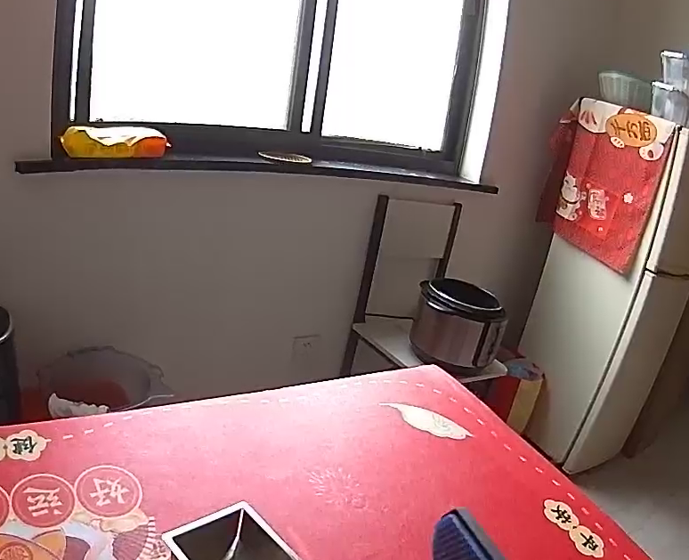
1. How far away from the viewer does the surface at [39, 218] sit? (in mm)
1122mm from the camera.
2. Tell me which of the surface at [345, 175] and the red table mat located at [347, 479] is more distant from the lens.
Farther: the surface at [345, 175]
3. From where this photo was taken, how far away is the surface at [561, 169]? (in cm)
194.9cm.
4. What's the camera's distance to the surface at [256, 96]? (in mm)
Depth: 1484mm.
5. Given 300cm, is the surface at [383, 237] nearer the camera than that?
yes
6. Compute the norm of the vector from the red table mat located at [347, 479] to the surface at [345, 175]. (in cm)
Straight line: 107.2cm.
